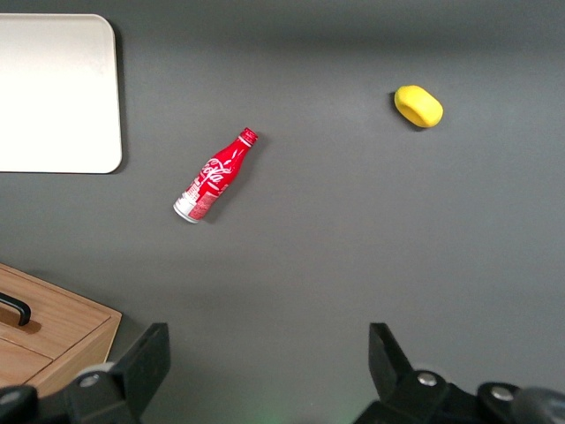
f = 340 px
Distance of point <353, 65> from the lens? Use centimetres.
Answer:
58.3
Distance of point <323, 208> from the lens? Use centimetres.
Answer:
61.9
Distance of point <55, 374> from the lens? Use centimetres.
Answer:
47.5
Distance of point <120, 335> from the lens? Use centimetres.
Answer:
66.3
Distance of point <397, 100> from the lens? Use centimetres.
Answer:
56.5
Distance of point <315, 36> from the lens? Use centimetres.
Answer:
57.8
